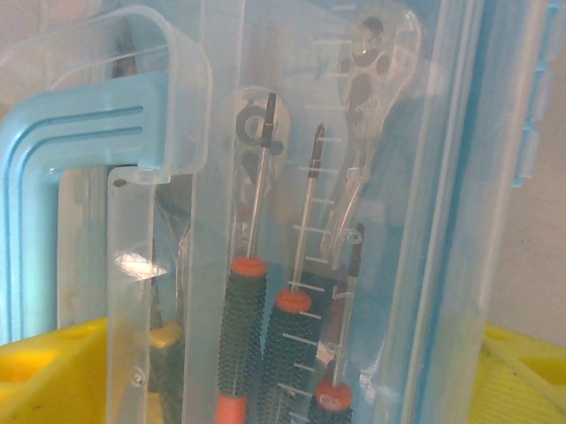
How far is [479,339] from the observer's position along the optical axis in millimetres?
75

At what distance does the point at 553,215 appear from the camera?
147 mm

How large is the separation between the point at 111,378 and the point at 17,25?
0.292 metres

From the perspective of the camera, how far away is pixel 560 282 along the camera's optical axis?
0.148m

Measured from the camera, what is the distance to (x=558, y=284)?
14.9 cm

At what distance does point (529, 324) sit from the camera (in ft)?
0.506

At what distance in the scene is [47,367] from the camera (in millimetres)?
65

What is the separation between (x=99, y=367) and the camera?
7.5cm

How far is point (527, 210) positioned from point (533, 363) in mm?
102

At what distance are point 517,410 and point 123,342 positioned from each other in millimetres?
84

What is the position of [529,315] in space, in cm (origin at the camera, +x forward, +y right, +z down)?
(15.4, 11.1, 4.7)

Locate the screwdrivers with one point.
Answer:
(243,327)

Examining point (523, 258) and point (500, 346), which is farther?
point (523, 258)

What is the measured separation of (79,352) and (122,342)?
13 mm

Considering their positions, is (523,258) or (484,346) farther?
(523,258)

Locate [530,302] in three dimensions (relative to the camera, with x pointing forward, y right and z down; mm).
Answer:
(153, 111, 40)

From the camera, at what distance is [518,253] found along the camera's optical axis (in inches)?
6.02
